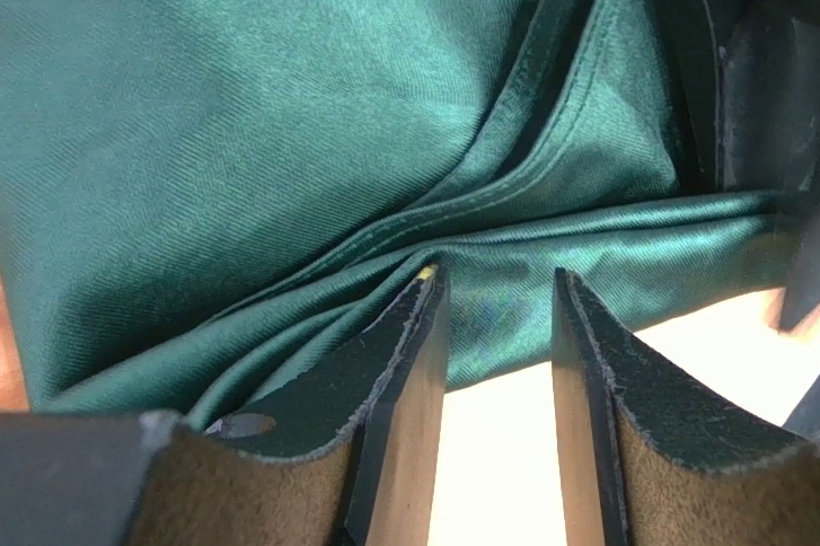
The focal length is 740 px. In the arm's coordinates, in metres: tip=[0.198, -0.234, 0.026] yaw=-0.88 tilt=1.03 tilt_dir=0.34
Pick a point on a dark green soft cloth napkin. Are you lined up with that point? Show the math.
Dark green soft cloth napkin: at (290, 26)
Spot straight below the gripper: (472, 288)
Error right in the picture ≈ -0.041 m
Error up in the picture ≈ 0.051 m
Picture right, in the arm's axes = (cos(yaw), sin(yaw)) = (cos(-0.88), sin(-0.88)) = (0.637, -0.771)
Picture up, in the arm's axes = (-sin(yaw), cos(yaw)) = (0.771, 0.637)
Move = error right × picture right + error up × picture up = -0.041 × (0.637, -0.771) + 0.051 × (0.771, 0.637) = (0.013, 0.064) m
Target = tip + move = (0.198, -0.234) + (0.013, 0.064) = (0.211, -0.170) m
Length of the move = √(0.013² + 0.064²) = 0.065 m
Lined up (within 0.02 m)? 0.065 ≥ 0.02, so no
